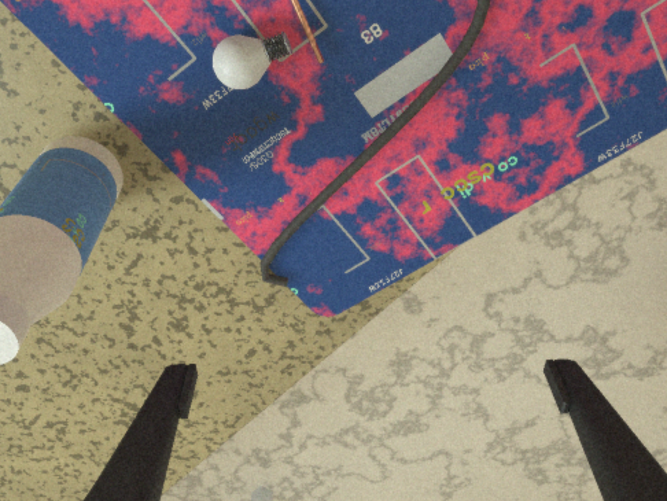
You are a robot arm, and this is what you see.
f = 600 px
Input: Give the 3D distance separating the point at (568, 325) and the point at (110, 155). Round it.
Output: Approx. 158cm
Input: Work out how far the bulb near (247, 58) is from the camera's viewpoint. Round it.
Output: Approx. 30cm
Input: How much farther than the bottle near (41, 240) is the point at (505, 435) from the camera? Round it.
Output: Approx. 170cm
